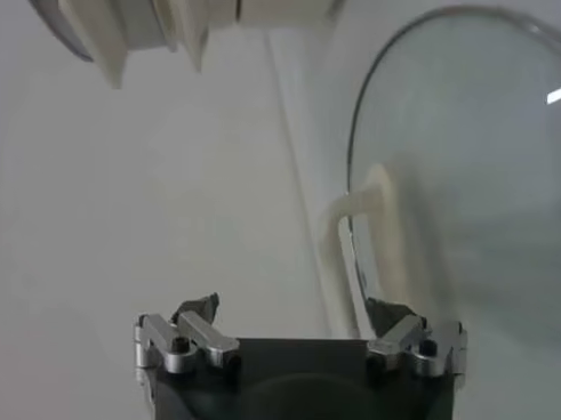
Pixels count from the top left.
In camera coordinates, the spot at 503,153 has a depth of 18 cm.
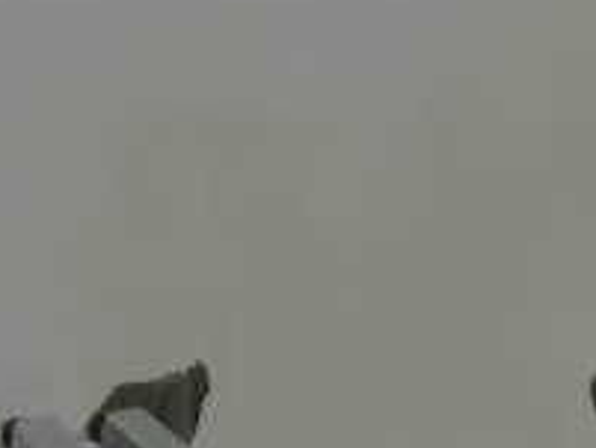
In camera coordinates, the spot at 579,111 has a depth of 65 cm.
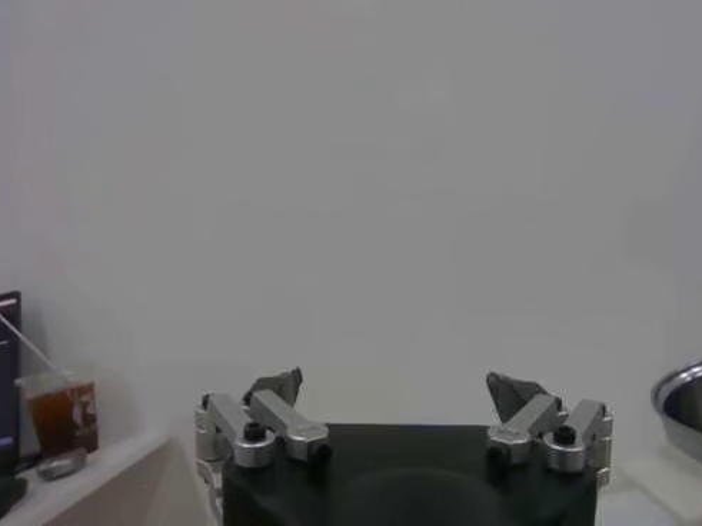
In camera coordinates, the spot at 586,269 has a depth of 63 cm.
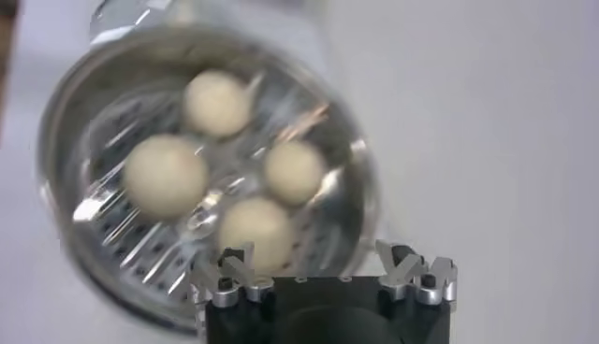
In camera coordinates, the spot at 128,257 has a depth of 26 cm.
